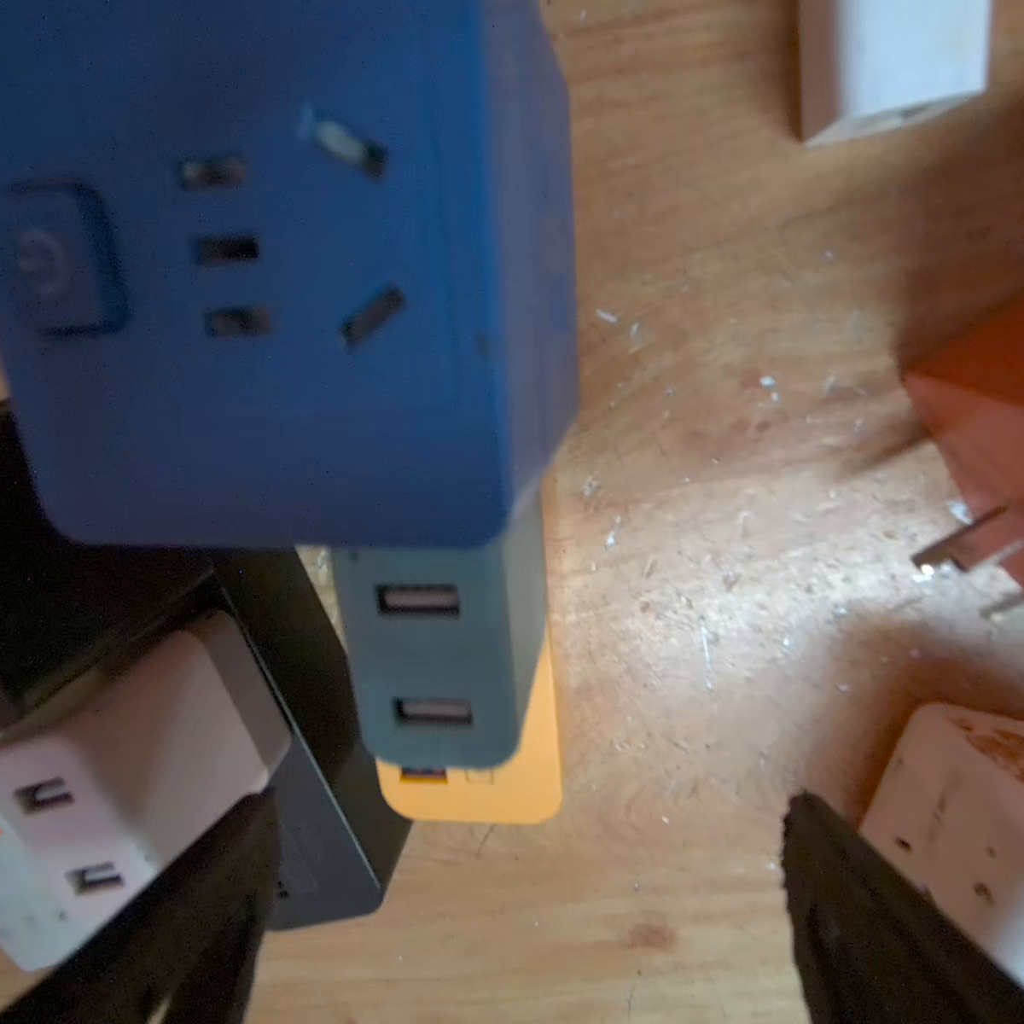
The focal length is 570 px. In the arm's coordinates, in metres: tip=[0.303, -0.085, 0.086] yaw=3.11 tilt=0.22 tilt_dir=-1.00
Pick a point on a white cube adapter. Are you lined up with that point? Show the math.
White cube adapter: at (896, 58)
Spot straight below the gripper: (551, 608)
Error right in the picture ≈ 0.061 m
Error up in the picture ≈ 0.116 m
Picture right, in the arm's axes = (cos(yaw), sin(yaw)) = (cos(3.11), sin(3.11)) = (-1.000, 0.032)
Picture up, in the arm's axes = (-sin(yaw), cos(yaw)) = (-0.032, -1.000)
Move = error right × picture right + error up × picture up = 0.061 × (-1.000, 0.032) + 0.116 × (-0.032, -1.000) = (-0.065, -0.114) m
Target = tip + move = (0.303, -0.085) + (-0.065, -0.114) = (0.238, -0.199) m
Length of the move = √((-0.065)² + (-0.114)²) = 0.131 m
Lined up (within 0.02 m)? 0.131 ≥ 0.02, so no
